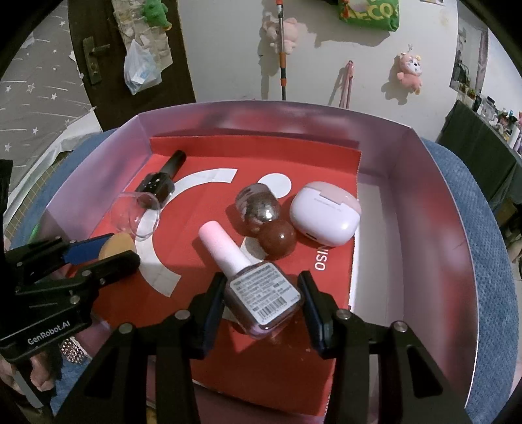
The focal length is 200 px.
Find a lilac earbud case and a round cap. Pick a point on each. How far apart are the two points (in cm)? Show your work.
Lilac earbud case: pixel (326, 214), depth ≈ 13.1 cm
Round cap: pixel (261, 214), depth ≈ 13.7 cm
Offset across the image ≈ 4.4 cm
Depth offset = 13.7 - 13.1 = 0.6 cm
Total distance = √(offset across the image² + depth offset²) = √(4.4² + 0.6²) = 4.4 cm
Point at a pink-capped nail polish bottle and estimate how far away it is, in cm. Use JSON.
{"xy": [258, 287], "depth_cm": 9.7}
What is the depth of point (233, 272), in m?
0.107
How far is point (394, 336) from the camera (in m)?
0.058
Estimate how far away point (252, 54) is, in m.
0.896
